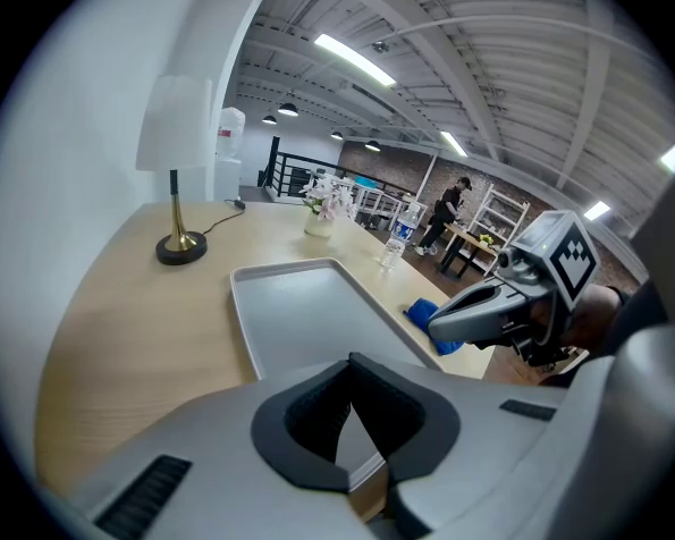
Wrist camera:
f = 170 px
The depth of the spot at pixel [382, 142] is 547 centimeters.
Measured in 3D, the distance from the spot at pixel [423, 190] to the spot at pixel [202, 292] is 613 centimeters.
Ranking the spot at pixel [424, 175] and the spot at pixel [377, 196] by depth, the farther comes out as the spot at pixel [424, 175].
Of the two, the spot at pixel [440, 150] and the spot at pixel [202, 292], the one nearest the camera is the spot at pixel [202, 292].
